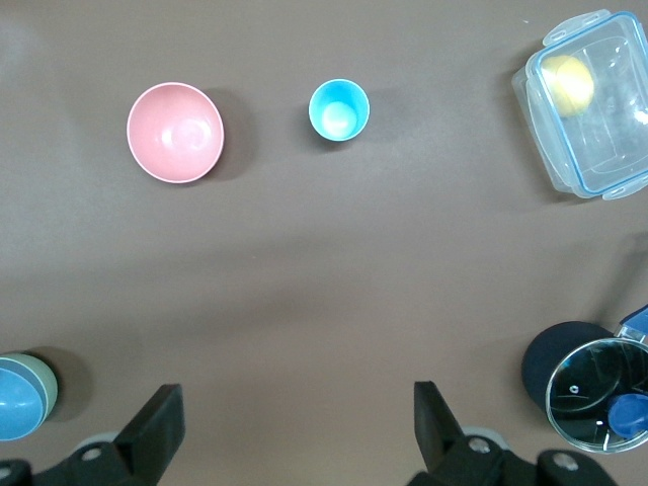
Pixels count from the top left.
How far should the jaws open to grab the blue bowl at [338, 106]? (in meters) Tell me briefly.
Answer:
Something like 0.082 m.
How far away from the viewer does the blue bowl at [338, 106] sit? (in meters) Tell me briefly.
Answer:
Maybe 0.559 m.
